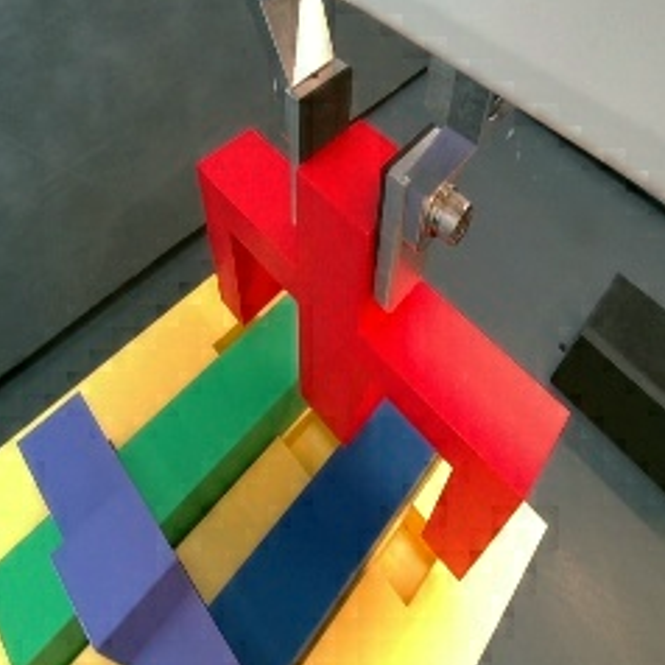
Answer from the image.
Compared with point (29, 565), is point (331, 191) closer to the camera?
(1) No
(2) Yes

(2) Yes

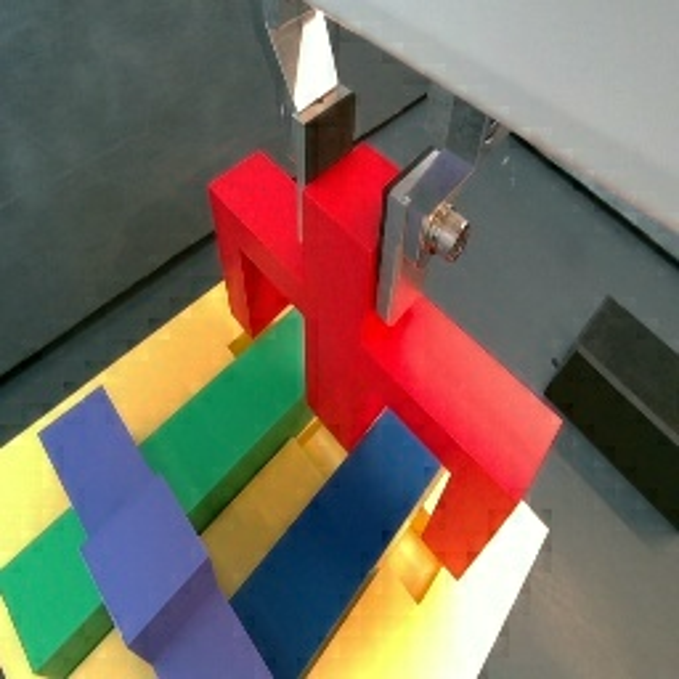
Compared with point (216, 38), is point (35, 640) closer to the camera?
(1) No
(2) Yes

(2) Yes

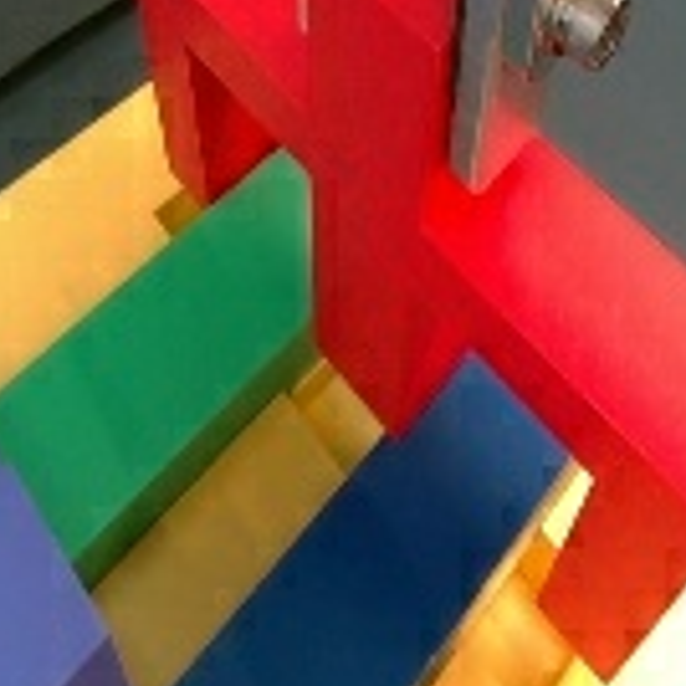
Compared with point (427, 509), is point (606, 524) closer to the camera?
(1) Yes
(2) No

(1) Yes

